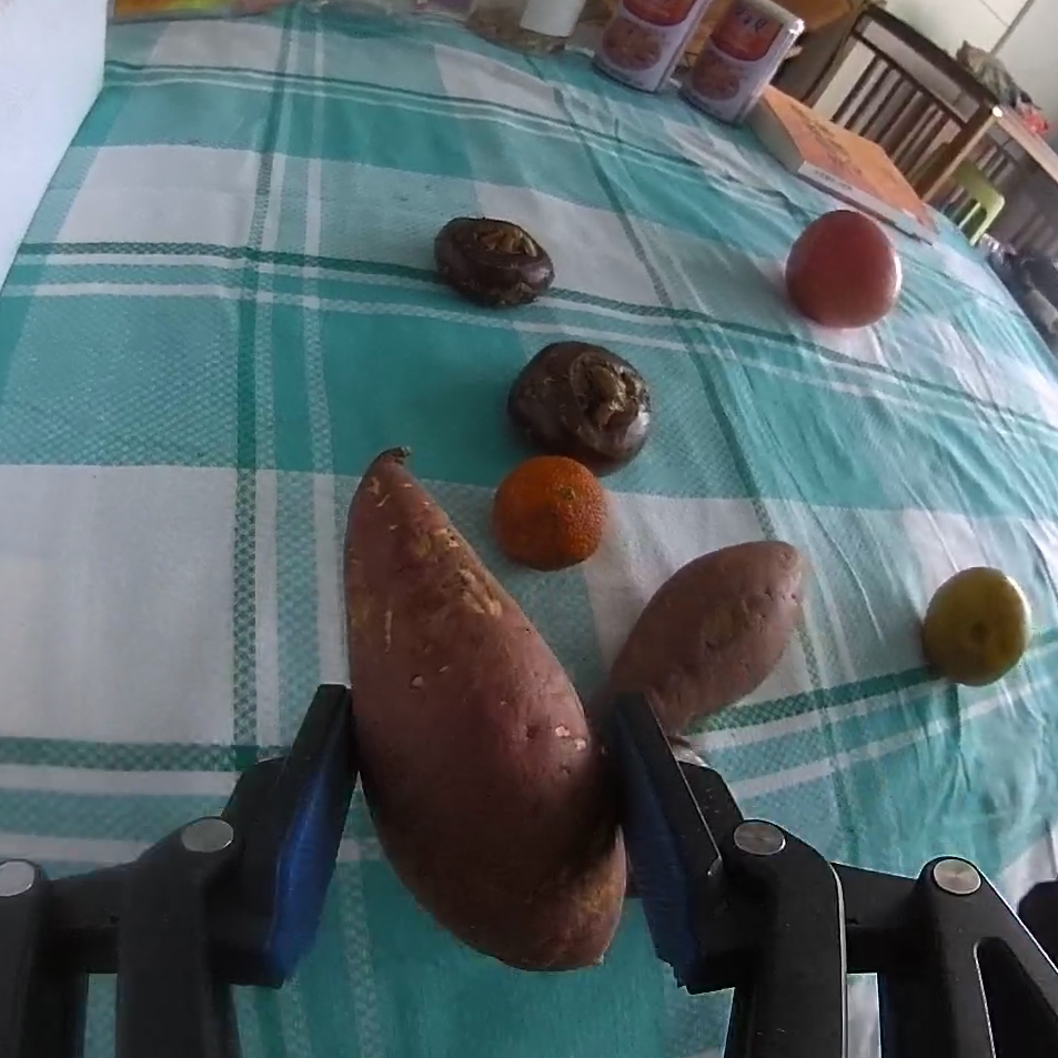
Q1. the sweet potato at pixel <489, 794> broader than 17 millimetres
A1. Yes.

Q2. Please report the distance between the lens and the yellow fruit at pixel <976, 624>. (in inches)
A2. Around 8.4 inches.

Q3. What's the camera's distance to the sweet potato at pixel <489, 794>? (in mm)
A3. Around 94 millimetres.

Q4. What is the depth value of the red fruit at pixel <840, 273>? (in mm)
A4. Around 301 millimetres.

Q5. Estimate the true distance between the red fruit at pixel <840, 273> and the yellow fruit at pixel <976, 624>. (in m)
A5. Around 0.191 metres.

